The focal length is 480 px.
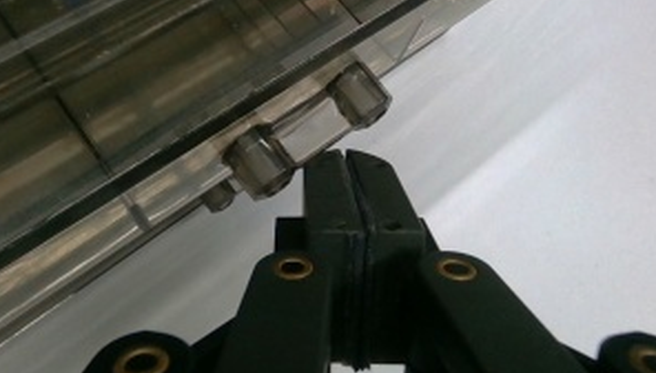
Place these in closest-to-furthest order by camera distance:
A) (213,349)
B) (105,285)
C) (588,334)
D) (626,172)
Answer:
(213,349) < (105,285) < (588,334) < (626,172)

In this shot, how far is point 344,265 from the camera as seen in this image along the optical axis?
0.08 m

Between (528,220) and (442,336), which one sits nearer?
(442,336)

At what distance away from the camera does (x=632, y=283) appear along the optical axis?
201 millimetres

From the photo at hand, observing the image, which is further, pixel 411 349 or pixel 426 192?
pixel 426 192

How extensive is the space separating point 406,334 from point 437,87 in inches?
5.89

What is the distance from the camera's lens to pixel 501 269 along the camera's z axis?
0.631 ft

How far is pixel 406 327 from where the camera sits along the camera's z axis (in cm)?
8.2

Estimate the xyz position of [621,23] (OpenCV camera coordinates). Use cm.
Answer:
(14.6, -8.1, 24.1)

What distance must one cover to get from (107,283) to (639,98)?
0.24 metres

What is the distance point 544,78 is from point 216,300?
0.17m

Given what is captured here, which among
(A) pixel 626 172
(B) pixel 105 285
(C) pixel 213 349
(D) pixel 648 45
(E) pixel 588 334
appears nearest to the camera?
(C) pixel 213 349

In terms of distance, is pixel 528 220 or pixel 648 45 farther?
pixel 648 45

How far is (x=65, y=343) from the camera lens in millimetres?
156

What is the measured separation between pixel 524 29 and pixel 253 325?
21.6 cm

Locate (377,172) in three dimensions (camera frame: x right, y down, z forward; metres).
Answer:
(0.011, -0.003, 0.106)

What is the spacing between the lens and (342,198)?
9.1 centimetres

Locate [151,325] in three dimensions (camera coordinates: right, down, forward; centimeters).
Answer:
(-6.0, 4.7, 16.2)

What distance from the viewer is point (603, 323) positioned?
194mm

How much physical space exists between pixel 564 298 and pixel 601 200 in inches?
1.86

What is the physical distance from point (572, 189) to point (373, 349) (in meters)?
0.16

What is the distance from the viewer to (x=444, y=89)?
0.21 metres

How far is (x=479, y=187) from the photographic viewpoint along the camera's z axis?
0.659ft
